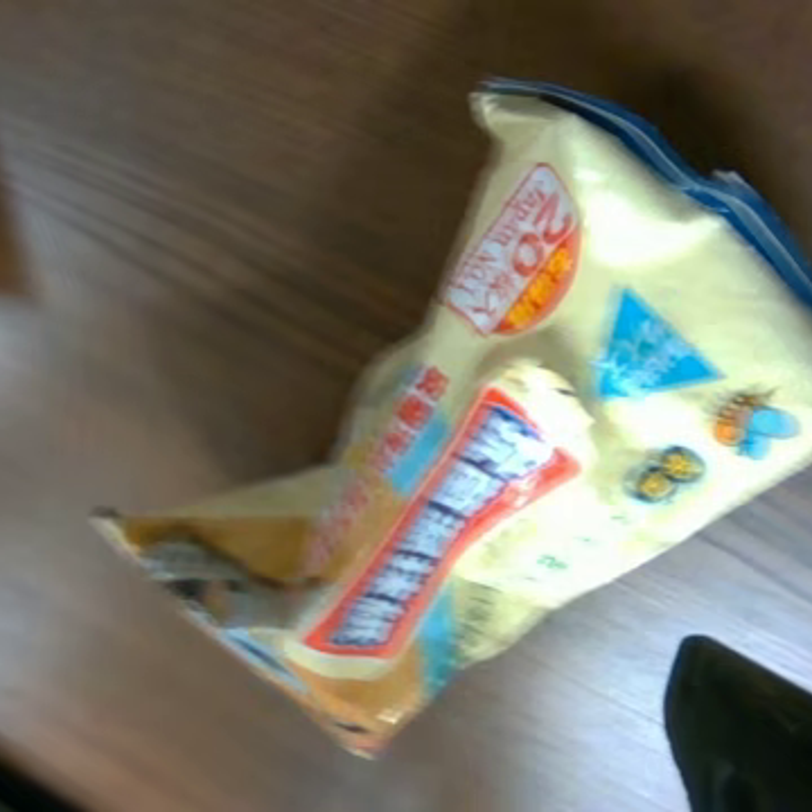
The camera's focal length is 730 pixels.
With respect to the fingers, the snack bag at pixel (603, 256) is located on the right.
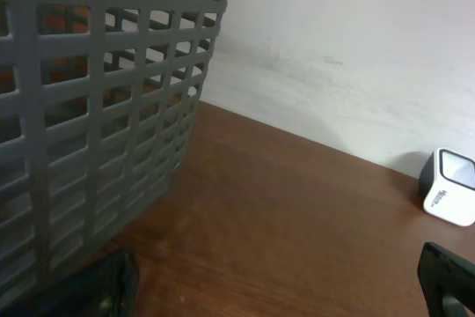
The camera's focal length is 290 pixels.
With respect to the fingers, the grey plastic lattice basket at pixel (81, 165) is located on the left.
